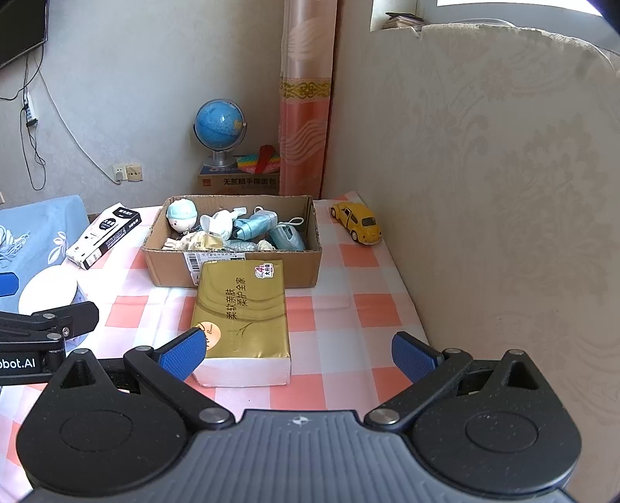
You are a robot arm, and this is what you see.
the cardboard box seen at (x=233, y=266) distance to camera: 32 centimeters
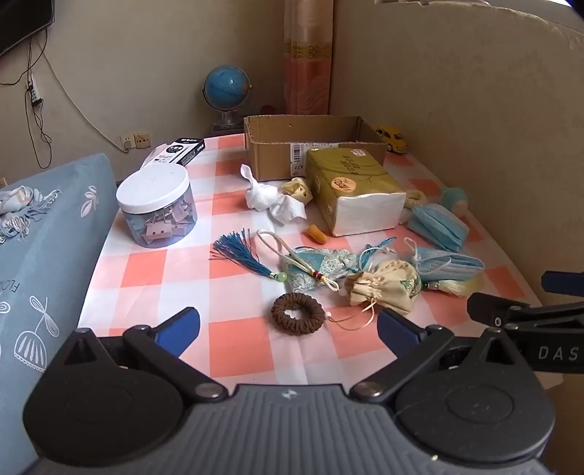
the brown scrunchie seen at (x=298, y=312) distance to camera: 25 centimeters
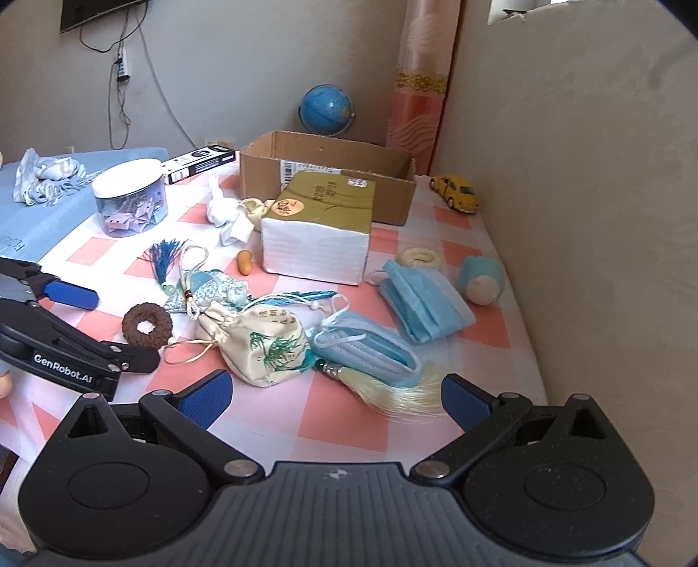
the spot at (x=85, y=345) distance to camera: 14 centimeters
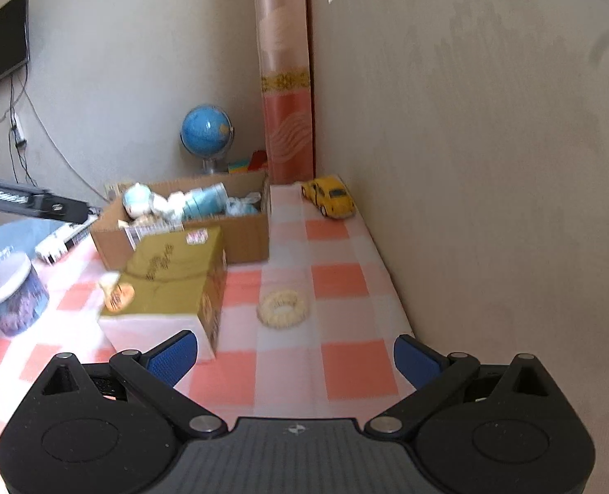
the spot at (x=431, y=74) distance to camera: 20 centimeters
